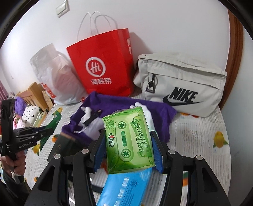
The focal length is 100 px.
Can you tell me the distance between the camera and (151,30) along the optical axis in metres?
0.28

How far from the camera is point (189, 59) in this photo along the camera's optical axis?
9.87 inches

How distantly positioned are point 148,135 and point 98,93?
14.72 inches

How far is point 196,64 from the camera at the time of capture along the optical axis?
0.23 m

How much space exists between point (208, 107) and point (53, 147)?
536 mm

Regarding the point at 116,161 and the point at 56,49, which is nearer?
the point at 116,161

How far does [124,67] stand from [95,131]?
24.0 cm

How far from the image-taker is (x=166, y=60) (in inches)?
9.88

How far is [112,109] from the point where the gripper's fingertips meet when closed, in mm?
254

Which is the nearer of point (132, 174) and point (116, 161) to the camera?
point (116, 161)

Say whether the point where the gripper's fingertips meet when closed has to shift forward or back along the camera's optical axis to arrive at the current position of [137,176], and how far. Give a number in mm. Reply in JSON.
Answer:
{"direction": "forward", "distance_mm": 33}

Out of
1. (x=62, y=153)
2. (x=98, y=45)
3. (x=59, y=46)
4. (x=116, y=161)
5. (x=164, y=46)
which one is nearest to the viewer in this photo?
(x=116, y=161)

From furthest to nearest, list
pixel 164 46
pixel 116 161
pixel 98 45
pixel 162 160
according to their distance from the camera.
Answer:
pixel 164 46 → pixel 98 45 → pixel 116 161 → pixel 162 160

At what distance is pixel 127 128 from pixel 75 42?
51.3 cm

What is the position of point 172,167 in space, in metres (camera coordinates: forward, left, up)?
(0.055, -0.032, -0.043)

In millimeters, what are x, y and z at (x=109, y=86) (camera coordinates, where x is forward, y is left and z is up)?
(381, 78, 86)

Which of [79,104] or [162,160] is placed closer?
[162,160]

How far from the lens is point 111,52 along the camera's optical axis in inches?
10.83

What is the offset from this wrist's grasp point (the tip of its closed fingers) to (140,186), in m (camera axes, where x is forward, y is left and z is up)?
(0.017, -0.022, -0.120)

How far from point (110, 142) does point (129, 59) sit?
1.057ft

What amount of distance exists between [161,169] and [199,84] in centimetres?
28.9

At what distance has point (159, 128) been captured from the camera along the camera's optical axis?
0.27 metres

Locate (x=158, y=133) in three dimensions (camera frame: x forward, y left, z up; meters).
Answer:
(0.258, -0.083, -0.071)

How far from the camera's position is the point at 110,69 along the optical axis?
325 millimetres

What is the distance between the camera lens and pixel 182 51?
0.31 meters

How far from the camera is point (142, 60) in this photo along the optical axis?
287mm

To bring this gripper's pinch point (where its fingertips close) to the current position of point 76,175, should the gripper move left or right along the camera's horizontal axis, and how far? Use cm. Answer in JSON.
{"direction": "left", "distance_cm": 3.5}
